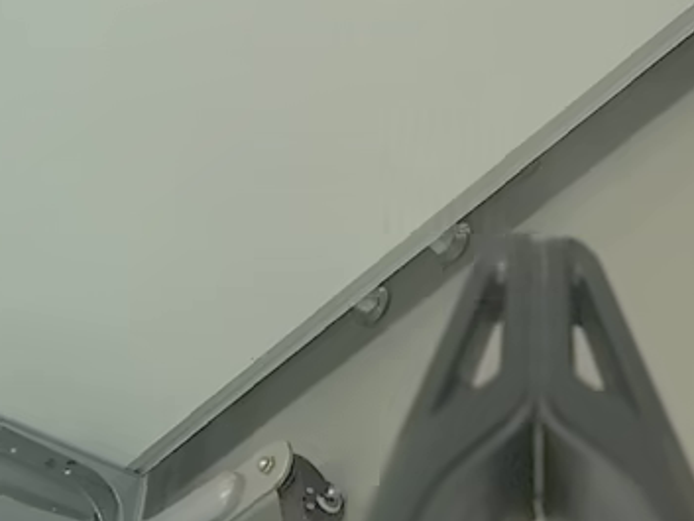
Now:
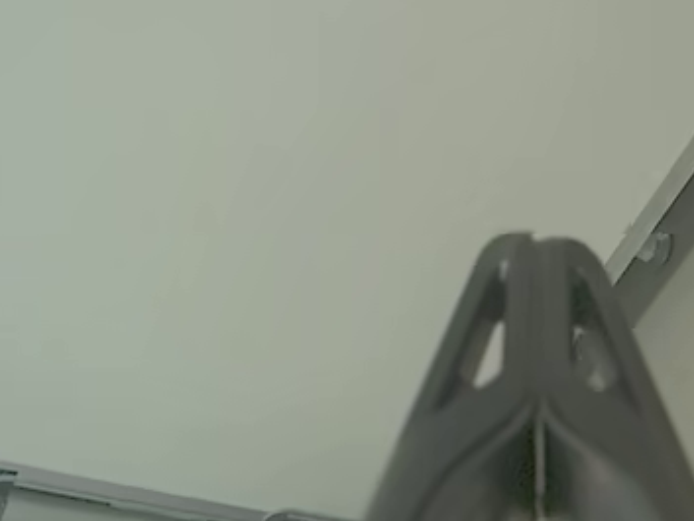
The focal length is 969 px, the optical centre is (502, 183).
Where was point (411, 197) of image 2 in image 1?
[221, 125]
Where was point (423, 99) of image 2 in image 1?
[264, 30]
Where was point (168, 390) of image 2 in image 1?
out of view
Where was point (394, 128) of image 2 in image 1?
[225, 50]
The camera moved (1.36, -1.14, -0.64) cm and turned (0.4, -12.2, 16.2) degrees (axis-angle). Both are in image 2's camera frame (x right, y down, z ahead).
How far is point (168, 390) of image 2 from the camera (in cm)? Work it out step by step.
In image 1: out of view, so can't triangulate
Depth ≈ 83.9 cm
